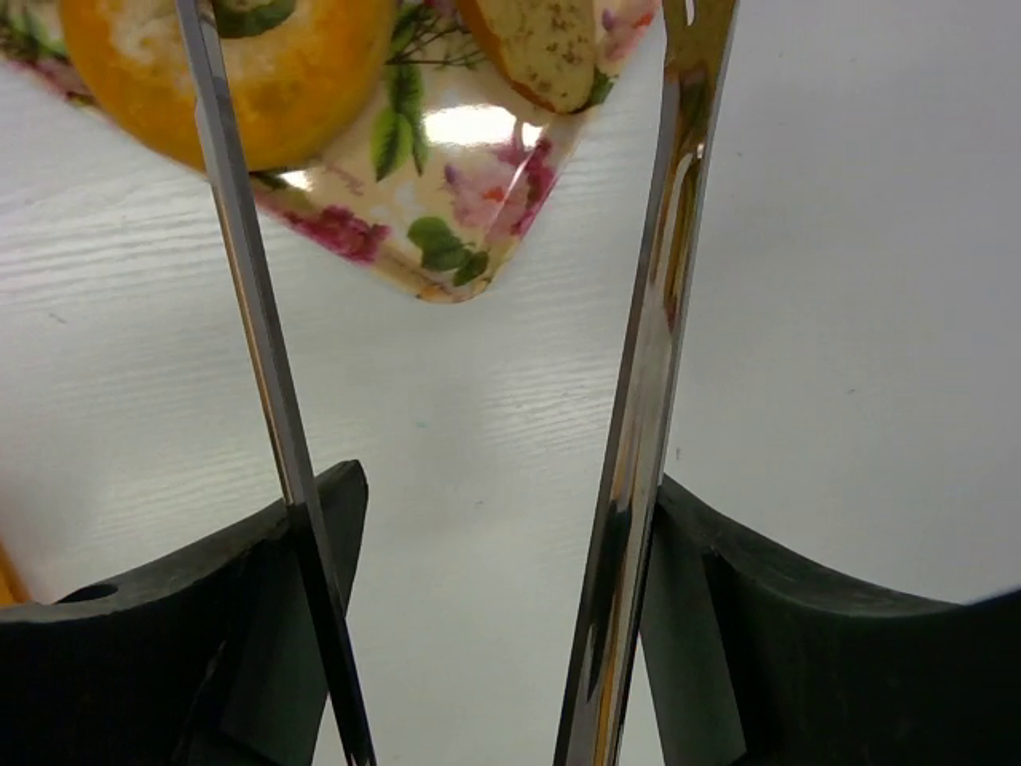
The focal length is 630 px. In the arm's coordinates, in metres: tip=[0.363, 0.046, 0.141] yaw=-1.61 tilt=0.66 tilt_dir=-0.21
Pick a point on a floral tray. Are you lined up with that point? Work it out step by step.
Floral tray: pixel (426, 192)
Going straight down, the gripper lands at: (466, 374)
Gap right in the picture ≈ -0.013 m
Gap up in the picture ≈ 0.072 m
Picture right, in the arm's axes = (cos(yaw), sin(yaw)) = (cos(-1.61), sin(-1.61)) = (-0.039, -0.999)
Picture up, in the arm's axes = (-sin(yaw), cos(yaw)) = (0.999, -0.039)
Move = gap right · picture right + gap up · picture up = -0.013 · (-0.039, -0.999) + 0.072 · (0.999, -0.039) = (0.072, 0.010) m
Target = tip + move = (0.363, 0.046) + (0.072, 0.010) = (0.435, 0.056) m
Distance to move = √(0.072² + 0.010²) = 0.073 m
Lined up (within 0.02 m)? 0.073 ≥ 0.02, so no
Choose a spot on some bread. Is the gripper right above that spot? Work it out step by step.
Bread: pixel (540, 40)
Going straight down, the gripper lands at: (466, 374)
Gap right in the picture ≈ 0.025 m
Gap up in the picture ≈ 0.116 m
Picture right, in the arm's axes = (cos(yaw), sin(yaw)) = (cos(-1.61), sin(-1.61)) = (-0.039, -0.999)
Picture up, in the arm's axes = (-sin(yaw), cos(yaw)) = (0.999, -0.039)
Move = gap right · picture right + gap up · picture up = 0.025 · (-0.039, -0.999) + 0.116 · (0.999, -0.039) = (0.115, -0.029) m
Target = tip + move = (0.363, 0.046) + (0.115, -0.029) = (0.478, 0.017) m
Distance to move = √(0.115² + (-0.029)²) = 0.119 m
Lined up (within 0.02 m)? 0.119 ≥ 0.02, so no
